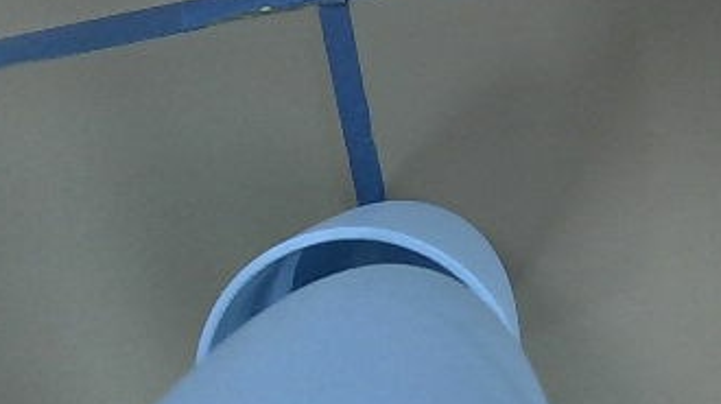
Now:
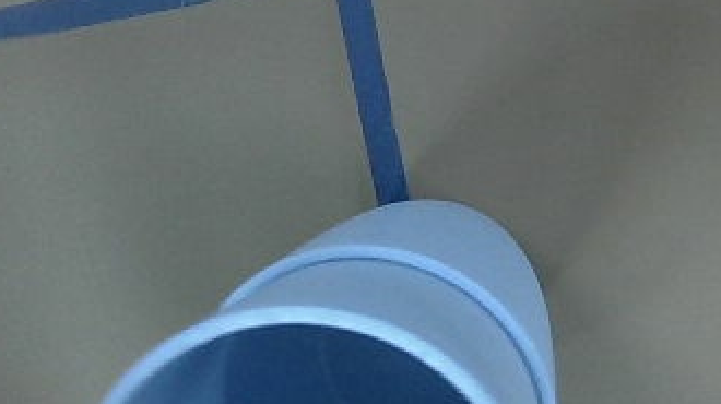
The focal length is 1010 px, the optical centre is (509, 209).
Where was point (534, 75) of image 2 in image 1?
[498, 91]
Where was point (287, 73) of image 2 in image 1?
[276, 91]
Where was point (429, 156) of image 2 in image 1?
[405, 163]
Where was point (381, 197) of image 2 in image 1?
[361, 199]
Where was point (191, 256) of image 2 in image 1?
[188, 258]
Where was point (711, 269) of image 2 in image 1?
[660, 265]
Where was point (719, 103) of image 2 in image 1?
[664, 115]
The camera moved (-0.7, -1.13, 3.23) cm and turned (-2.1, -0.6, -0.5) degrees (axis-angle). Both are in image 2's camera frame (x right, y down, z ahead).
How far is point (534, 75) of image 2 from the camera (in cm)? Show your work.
Same point in image 1: (498, 91)
Lens distortion: small
Corrected for the turn = (498, 91) rotated by (2.1, 0.6, 0.5) degrees = (510, 53)
Parallax in x = 510 − 534 = -24 px
Pixels from centre = 510 − 509 = 1 px
Depth = (focal length × move right − pixels from centre × move ahead) ÷ parallax = (1010 × (-0.7) − 1 × 3.23) ÷ (-24) = (-707 − 3.23) ÷ (-24) = -710.23 ÷ (-24) = 29.6 cm
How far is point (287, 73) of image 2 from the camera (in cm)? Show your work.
Same point in image 1: (276, 91)
Lens distortion: small
Corrected for the turn = (276, 91) rotated by (2.1, 0.6, 0.5) degrees = (287, 52)
Parallax in y = 52 − 73 = -21 px
Pixels from centre = 52 − 209 = -157 px
Depth = (focal length × move down − pixels from centre × move ahead) ÷ parallax = (1010 × (-1.13) − (-157) × 3.23) ÷ (-21) = (-1141.3 − (-507.11)) ÷ (-21) = -634.19 ÷ (-21) = 30.2 cm
